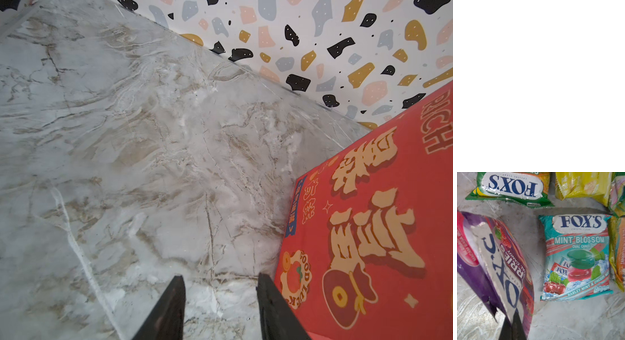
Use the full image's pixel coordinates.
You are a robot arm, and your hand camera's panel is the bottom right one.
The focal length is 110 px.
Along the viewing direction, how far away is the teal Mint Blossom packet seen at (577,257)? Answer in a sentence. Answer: Its depth is about 8.1 inches.
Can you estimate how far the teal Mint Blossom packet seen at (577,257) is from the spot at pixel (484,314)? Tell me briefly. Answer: Roughly 7.4 inches in a straight line.
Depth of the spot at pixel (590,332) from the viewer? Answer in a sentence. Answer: I'd estimate 10.1 inches.
